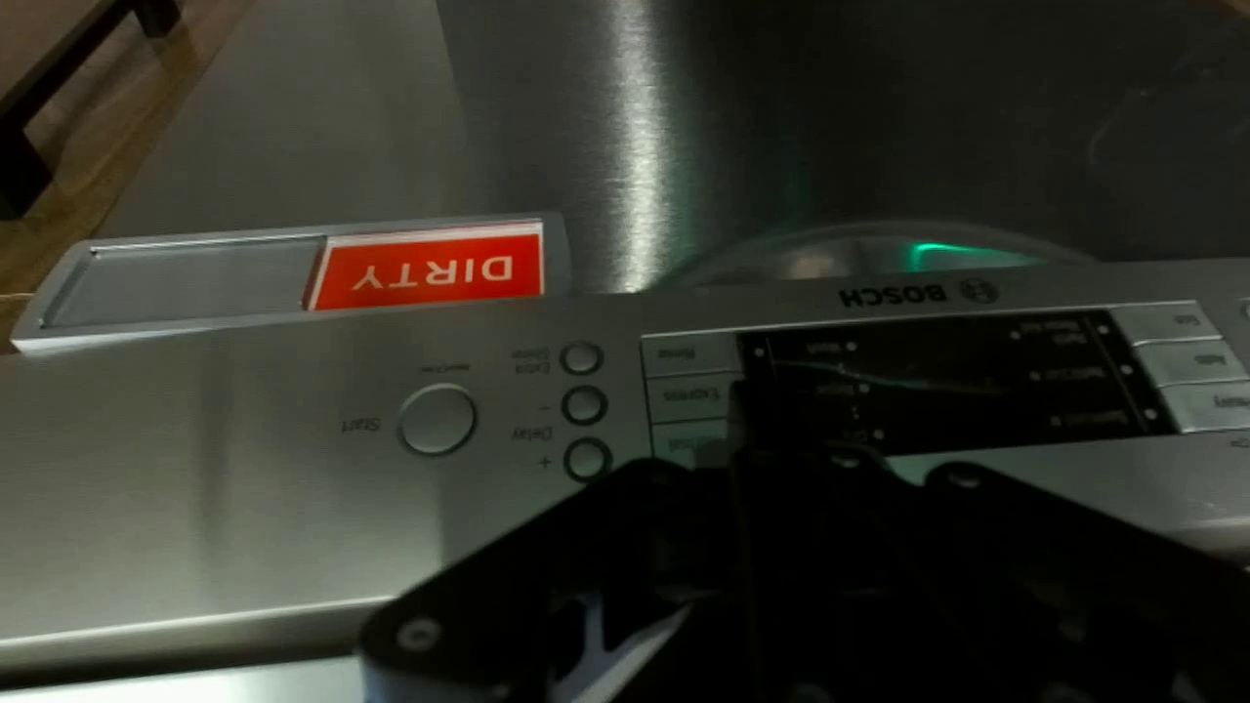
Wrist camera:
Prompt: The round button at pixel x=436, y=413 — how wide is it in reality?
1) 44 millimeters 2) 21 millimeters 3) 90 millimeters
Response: 2

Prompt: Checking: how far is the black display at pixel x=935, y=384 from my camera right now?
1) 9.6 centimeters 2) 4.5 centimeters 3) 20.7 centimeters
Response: 3

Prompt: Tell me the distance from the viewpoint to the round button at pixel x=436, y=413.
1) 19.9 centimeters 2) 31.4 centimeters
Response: 1

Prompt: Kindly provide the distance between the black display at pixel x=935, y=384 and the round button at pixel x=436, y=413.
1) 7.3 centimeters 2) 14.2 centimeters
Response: 2

